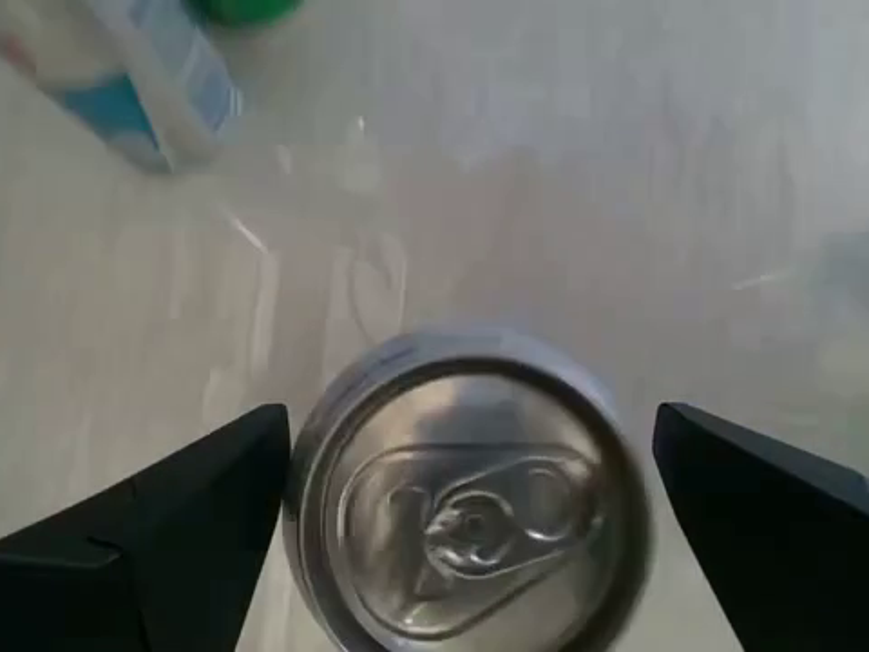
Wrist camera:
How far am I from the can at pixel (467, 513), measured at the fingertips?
0.026 m.

